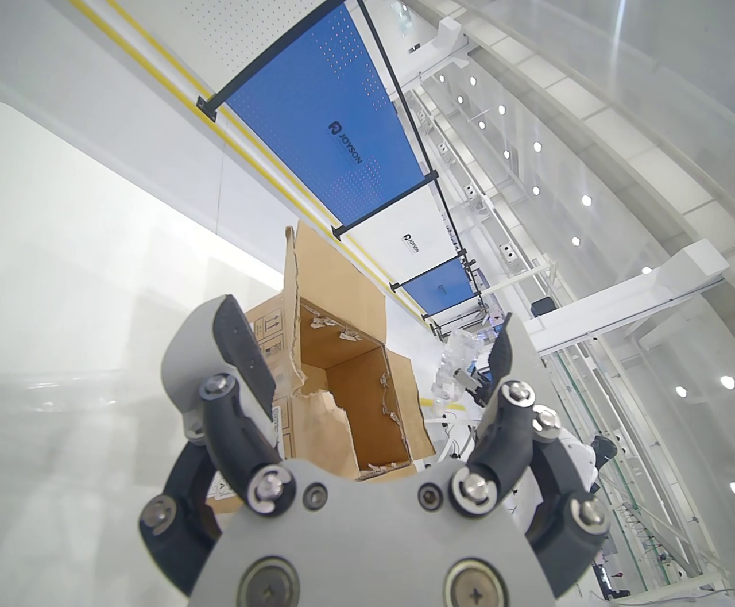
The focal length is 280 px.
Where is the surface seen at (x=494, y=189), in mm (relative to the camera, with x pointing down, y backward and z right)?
(-3529, -8401, 3698)

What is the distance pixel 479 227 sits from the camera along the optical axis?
7952 millimetres

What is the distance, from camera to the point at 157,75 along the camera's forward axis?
141.2cm

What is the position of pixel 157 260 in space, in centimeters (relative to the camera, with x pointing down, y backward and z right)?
(-6.4, -39.0, -31.9)

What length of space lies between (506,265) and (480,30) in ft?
24.89

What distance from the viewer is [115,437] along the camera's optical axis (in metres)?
0.27

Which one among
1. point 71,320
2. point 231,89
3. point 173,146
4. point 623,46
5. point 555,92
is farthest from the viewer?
point 555,92

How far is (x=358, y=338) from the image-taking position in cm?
54.6

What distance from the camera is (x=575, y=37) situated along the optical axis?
6073mm

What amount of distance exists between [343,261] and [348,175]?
2146 millimetres

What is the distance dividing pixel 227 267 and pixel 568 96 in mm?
10005

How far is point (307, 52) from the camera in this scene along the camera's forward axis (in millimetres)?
1590

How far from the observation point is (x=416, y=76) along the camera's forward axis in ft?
26.34

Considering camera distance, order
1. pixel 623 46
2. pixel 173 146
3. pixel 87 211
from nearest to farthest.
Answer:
pixel 87 211
pixel 173 146
pixel 623 46

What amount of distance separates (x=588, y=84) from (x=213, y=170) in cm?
957.2

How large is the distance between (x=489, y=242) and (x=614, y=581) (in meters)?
9.28

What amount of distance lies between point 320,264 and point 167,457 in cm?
32.1

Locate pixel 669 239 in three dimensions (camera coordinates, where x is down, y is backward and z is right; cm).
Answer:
(-151.3, -590.0, 691.5)

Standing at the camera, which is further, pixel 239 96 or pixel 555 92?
pixel 555 92

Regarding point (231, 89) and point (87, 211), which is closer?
point (87, 211)

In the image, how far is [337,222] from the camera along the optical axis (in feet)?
9.49

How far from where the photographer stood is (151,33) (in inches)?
54.24
